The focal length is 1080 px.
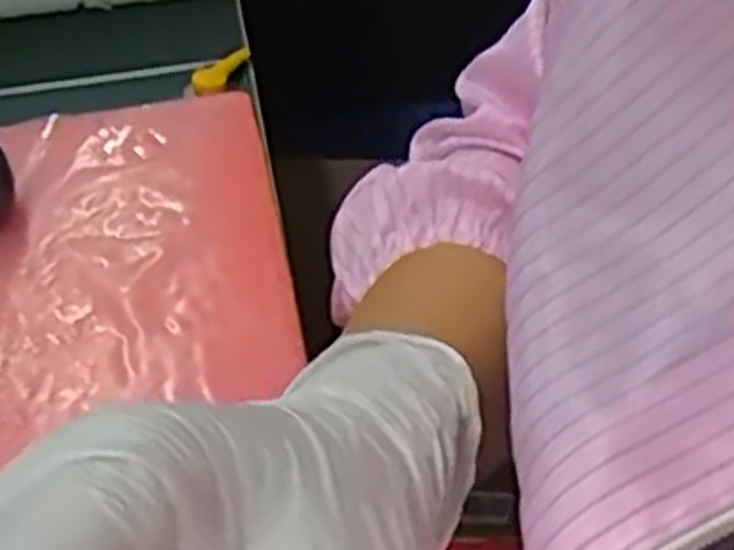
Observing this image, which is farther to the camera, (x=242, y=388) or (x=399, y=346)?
(x=242, y=388)

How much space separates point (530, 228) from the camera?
0.245 meters

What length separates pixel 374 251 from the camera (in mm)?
344

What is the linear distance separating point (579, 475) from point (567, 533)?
0.011 metres

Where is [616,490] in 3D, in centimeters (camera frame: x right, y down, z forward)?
(4.8, 4.2, 21.1)

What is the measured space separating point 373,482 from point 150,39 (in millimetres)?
384

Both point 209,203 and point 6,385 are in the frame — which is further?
point 209,203

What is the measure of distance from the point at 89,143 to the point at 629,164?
0.909ft

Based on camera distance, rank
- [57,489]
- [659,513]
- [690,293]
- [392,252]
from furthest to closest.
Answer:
1. [392,252]
2. [690,293]
3. [659,513]
4. [57,489]

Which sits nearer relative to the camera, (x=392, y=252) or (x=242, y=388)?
(x=392, y=252)

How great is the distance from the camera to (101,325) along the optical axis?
1.259 ft

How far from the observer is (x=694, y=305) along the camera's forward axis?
22.7 centimetres

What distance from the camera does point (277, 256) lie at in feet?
1.361

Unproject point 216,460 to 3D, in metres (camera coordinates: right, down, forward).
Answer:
(-0.025, 0.031, 0.179)

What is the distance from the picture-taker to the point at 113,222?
42.0cm

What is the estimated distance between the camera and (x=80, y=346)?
37.7cm

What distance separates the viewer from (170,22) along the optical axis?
1.774 feet

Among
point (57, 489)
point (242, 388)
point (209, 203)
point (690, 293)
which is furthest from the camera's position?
point (209, 203)

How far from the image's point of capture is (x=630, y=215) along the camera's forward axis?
23.8 centimetres

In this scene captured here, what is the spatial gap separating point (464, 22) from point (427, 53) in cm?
8.2

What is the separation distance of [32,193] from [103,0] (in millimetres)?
161

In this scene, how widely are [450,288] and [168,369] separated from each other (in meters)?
0.115

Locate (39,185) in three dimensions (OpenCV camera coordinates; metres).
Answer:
(-0.134, -0.036, 0.436)
